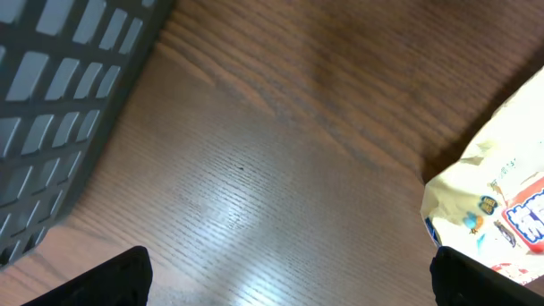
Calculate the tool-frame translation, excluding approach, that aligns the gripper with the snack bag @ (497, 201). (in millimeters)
Move 164 mm right and 54 mm down.

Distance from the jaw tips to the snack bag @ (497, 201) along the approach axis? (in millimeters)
Close to 117 mm.

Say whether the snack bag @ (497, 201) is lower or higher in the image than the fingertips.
The snack bag @ (497, 201) is higher in the image.

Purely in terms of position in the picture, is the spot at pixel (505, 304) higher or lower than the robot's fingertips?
The spot at pixel (505, 304) is lower in the picture.

